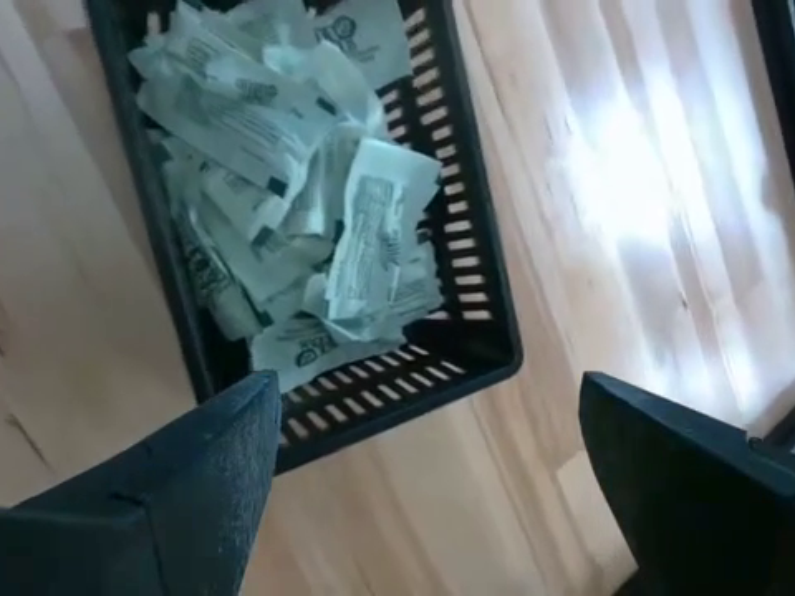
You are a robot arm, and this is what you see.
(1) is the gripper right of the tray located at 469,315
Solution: No
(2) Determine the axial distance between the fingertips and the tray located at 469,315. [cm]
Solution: About 9.7 cm
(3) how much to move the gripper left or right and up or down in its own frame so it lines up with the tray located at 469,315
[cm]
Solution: Right 2.1 cm; down 2.4 cm
